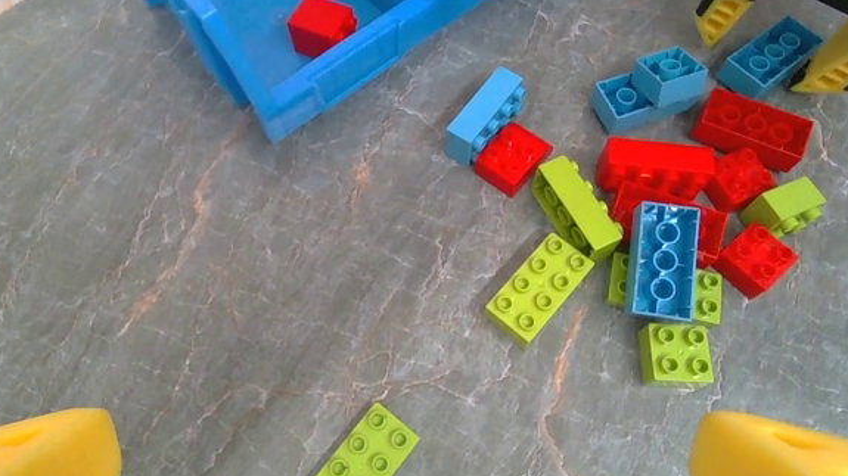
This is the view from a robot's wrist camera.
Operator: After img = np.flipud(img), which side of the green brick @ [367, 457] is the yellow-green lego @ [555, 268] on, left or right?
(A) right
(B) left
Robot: A
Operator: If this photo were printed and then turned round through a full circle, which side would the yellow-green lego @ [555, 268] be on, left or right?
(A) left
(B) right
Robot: B
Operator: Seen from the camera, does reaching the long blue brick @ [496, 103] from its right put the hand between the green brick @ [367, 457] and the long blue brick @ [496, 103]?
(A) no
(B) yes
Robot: A
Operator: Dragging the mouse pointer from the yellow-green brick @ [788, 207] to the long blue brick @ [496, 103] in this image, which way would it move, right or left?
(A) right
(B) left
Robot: B
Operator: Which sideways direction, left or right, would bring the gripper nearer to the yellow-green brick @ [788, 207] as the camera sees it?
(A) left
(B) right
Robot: B
